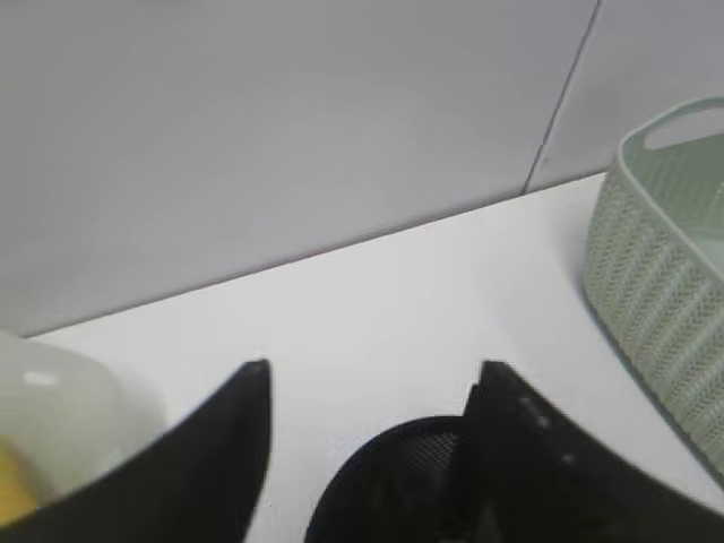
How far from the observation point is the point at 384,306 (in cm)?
30.2

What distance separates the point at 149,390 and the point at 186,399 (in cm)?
1.8

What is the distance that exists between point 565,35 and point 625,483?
27.3 centimetres

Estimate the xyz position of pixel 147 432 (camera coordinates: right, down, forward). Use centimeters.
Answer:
(-9.5, 8.0, 24.8)

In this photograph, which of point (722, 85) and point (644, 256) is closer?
point (644, 256)

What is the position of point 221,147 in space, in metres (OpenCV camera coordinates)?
(-0.062, -0.046, 0.247)

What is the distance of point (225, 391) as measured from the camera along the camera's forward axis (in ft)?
0.330

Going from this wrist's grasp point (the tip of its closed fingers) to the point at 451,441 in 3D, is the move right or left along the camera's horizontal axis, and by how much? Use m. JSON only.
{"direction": "right", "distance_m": 0.022}

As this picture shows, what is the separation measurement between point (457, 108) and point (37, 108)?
0.194m

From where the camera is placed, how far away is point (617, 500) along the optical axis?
69 mm

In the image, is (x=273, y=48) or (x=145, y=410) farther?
(x=145, y=410)

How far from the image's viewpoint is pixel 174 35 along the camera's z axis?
0.203 metres

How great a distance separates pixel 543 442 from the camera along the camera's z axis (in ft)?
0.276

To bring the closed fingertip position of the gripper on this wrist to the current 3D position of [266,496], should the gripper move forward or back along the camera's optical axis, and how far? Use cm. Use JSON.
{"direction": "forward", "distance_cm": 11.4}

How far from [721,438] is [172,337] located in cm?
25.4

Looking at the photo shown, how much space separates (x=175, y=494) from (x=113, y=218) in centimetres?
20.3

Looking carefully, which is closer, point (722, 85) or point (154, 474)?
point (154, 474)

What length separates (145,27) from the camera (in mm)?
197

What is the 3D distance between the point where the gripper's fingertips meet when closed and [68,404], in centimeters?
13.4

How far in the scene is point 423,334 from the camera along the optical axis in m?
0.293

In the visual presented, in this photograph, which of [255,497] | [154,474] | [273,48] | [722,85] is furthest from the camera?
[722,85]

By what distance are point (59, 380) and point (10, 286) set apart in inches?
2.85

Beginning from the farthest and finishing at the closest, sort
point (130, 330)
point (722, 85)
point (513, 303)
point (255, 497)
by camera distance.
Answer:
point (722, 85) → point (513, 303) → point (130, 330) → point (255, 497)

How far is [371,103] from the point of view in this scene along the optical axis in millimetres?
267

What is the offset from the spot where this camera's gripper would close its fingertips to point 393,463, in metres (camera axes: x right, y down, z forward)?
(0.006, 0.022, 0.031)

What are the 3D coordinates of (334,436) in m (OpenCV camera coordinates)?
(-0.013, 0.083, 0.253)

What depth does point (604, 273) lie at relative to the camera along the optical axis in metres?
0.287
